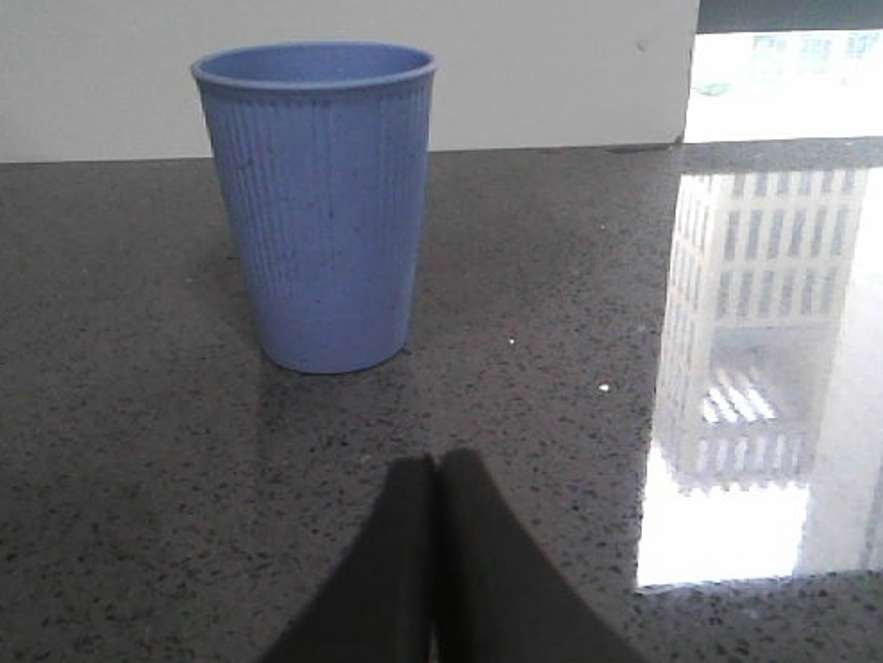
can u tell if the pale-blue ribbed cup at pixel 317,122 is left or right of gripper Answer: left
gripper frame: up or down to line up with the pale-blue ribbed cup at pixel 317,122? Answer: up
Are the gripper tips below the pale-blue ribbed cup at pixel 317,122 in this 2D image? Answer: yes
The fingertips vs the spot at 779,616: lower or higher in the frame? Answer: higher
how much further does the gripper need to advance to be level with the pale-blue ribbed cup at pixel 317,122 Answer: 0.166 meters
